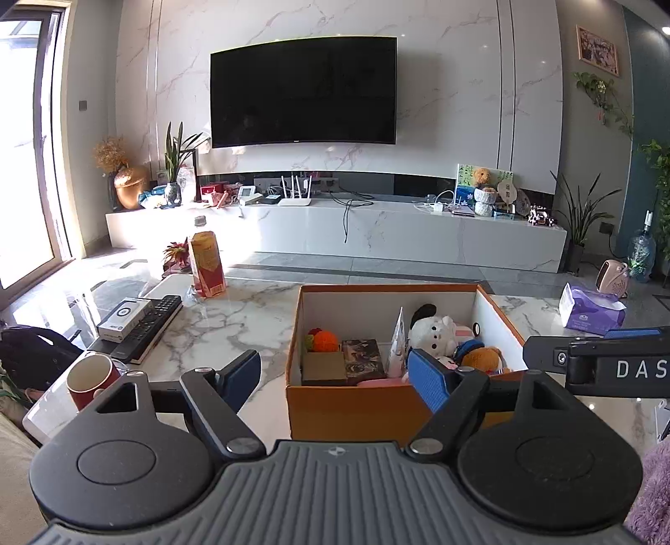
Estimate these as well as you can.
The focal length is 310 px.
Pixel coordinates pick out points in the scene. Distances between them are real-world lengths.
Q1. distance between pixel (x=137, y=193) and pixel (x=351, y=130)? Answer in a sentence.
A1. The distance from pixel (x=137, y=193) to pixel (x=351, y=130) is 1.65 m.

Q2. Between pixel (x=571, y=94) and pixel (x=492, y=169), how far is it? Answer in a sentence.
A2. Pixel (x=571, y=94) lies at a distance from pixel (x=492, y=169) of about 0.93 m.

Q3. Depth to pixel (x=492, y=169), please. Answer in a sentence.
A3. The estimated depth of pixel (x=492, y=169) from the camera is 1.76 m.

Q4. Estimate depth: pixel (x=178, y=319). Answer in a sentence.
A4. In this image, the depth of pixel (x=178, y=319) is roughly 0.60 m.

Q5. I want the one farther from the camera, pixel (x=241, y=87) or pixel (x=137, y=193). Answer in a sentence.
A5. Measured from the camera, the farther of pixel (x=241, y=87) and pixel (x=137, y=193) is pixel (x=137, y=193).

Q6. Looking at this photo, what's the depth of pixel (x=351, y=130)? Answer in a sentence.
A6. The distance between the lens and pixel (x=351, y=130) is 1.73 m.

